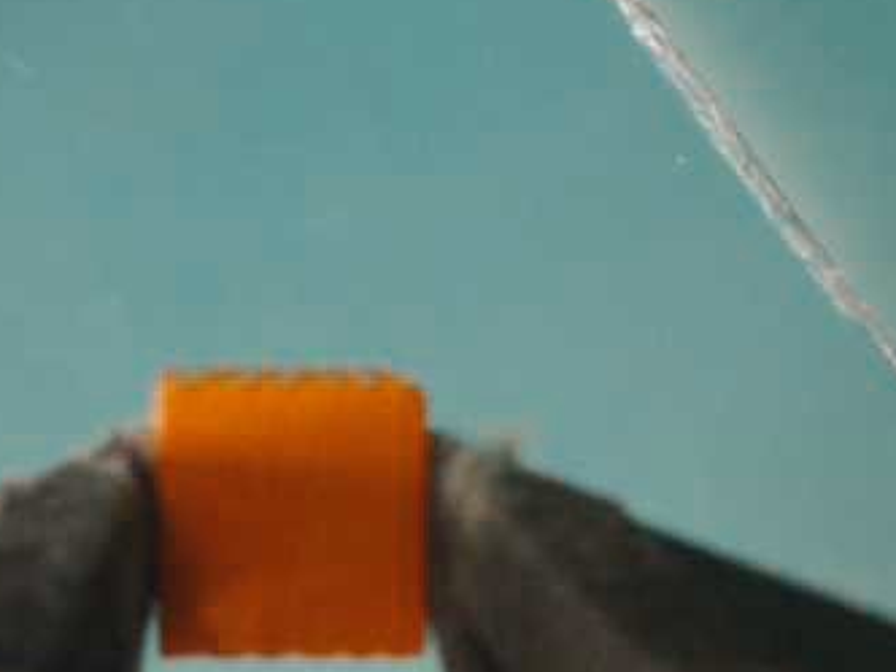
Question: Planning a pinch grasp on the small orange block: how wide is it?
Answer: The real-world width of the small orange block is close to 2.1 cm.

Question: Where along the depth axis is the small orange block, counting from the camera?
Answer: The small orange block sits 13.8 cm from the camera.

